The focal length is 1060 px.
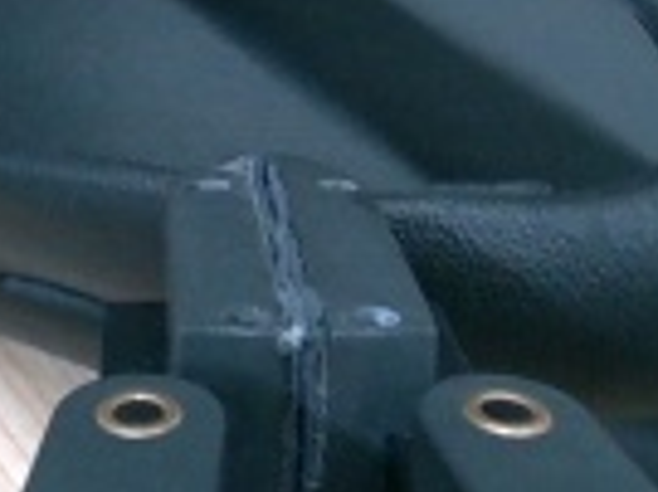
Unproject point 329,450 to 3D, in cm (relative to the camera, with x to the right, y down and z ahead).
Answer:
(0.0, 1.5, 8.1)

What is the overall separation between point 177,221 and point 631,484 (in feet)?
0.151

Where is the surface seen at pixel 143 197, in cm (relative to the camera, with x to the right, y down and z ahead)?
(-2.1, -0.6, 12.0)

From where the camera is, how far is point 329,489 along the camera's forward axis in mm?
82

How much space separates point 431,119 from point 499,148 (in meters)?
0.014

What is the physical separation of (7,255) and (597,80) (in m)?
0.086

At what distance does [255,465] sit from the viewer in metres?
0.080

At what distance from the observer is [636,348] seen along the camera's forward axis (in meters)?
0.115

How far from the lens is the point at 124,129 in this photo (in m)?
0.165

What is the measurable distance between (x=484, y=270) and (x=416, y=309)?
0.033m

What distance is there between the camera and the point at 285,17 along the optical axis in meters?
0.175

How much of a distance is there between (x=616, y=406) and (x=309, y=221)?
47 millimetres

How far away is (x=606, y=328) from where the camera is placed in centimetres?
11.3

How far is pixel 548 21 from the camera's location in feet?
0.531

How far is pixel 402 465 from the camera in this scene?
0.261 ft

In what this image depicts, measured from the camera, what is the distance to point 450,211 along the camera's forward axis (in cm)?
11.5

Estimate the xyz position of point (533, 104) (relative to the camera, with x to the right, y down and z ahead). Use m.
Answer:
(0.028, -0.020, 0.154)
